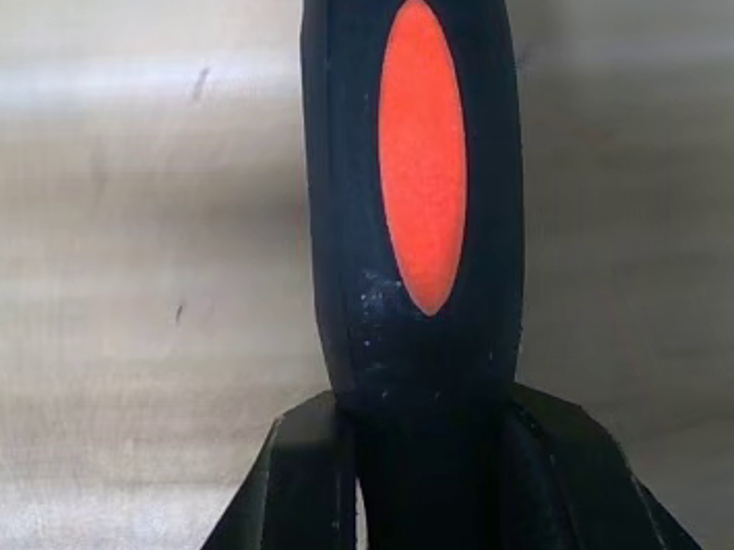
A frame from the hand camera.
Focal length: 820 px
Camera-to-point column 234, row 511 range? 0.072 m
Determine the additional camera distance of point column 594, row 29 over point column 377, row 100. 0.040 m
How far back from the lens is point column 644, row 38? 0.126 m
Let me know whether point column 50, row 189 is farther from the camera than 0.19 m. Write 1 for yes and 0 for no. 0
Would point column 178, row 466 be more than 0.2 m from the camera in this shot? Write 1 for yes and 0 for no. 0
